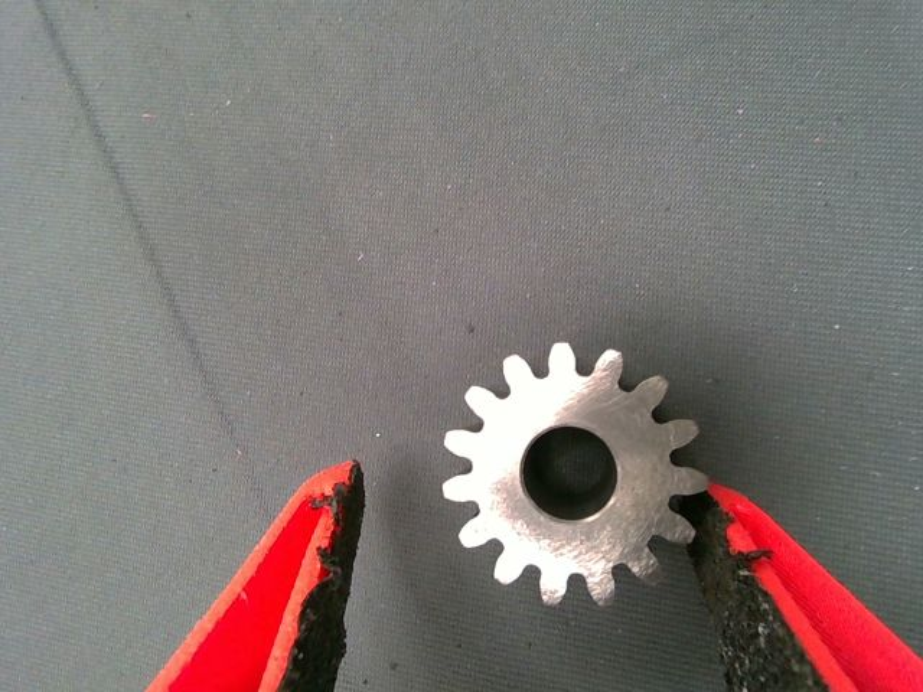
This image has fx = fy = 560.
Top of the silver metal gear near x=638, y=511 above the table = 2.6 cm
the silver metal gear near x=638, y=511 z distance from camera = 8.5 cm
